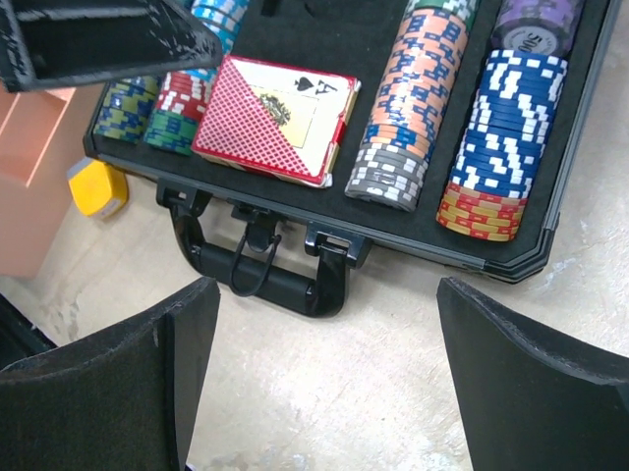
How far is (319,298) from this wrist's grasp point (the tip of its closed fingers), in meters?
0.12

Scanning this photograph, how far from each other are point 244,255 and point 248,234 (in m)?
0.02

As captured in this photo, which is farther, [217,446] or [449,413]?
[217,446]

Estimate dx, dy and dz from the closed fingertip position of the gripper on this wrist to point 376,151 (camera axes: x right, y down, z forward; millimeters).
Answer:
(27, -61, 69)

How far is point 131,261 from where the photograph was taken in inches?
14.15

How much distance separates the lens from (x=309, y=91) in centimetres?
25.1

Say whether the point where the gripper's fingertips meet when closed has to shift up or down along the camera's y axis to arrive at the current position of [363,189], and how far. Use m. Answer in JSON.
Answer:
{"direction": "up", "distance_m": 0.041}

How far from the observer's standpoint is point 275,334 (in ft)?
0.97

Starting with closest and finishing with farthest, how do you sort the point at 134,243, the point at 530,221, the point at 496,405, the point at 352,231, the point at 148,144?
1. the point at 496,405
2. the point at 530,221
3. the point at 352,231
4. the point at 148,144
5. the point at 134,243

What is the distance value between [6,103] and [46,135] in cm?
4.0

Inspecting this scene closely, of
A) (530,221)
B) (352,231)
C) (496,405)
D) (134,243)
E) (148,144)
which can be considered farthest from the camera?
(134,243)

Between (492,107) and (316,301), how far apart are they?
148 mm

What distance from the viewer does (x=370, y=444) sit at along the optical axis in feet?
0.84

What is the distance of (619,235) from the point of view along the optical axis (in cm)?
22.7

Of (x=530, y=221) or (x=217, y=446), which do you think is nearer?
(x=530, y=221)

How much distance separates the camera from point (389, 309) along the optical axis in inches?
10.58

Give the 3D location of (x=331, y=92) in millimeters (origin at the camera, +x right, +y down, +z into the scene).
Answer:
(10, -82, 245)

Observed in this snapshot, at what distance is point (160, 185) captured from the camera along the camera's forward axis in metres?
0.30

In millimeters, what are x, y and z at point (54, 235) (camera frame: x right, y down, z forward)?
(-239, 0, 400)

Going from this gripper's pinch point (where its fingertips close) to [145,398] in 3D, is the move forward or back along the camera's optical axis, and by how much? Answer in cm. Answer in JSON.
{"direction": "back", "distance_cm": 5.7}

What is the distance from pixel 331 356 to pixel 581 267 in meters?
0.16

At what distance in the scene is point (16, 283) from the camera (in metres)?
0.41

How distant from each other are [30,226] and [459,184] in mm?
362

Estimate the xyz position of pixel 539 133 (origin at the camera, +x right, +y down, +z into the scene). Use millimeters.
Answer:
(107, -49, 199)

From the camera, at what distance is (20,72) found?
0.15m

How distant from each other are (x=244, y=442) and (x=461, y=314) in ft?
0.73

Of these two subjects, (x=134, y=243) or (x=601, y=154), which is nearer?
(x=601, y=154)
